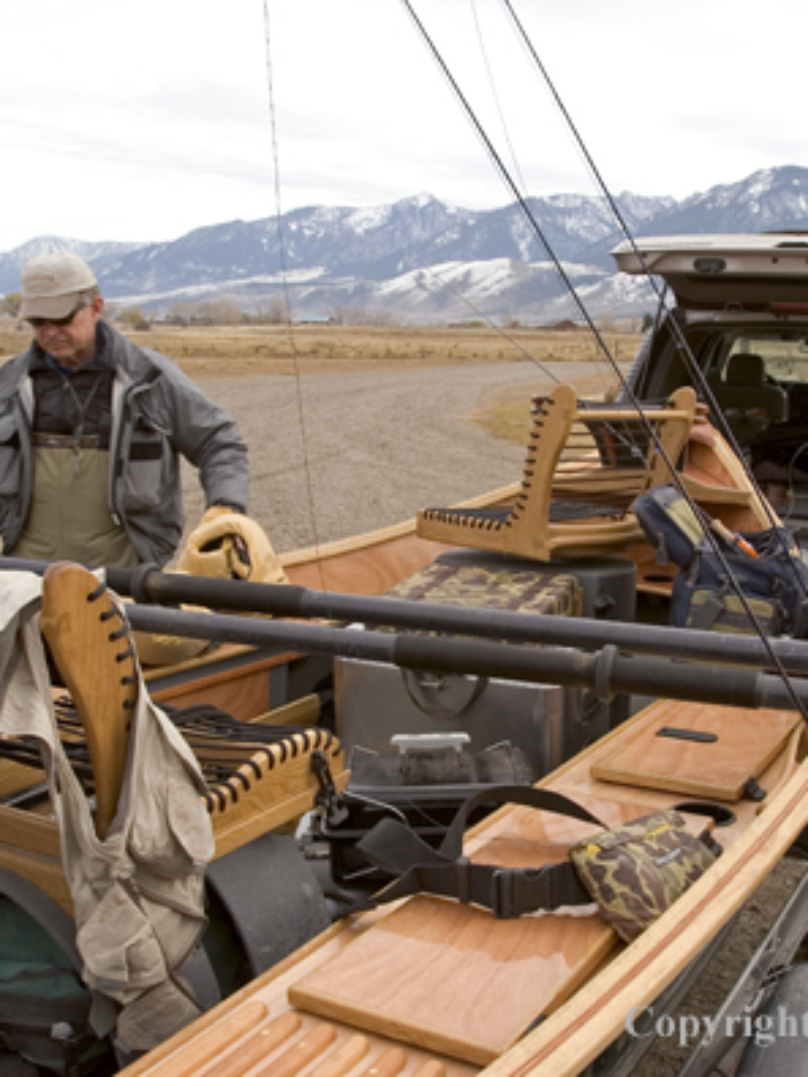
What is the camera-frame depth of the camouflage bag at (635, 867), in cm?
231.6
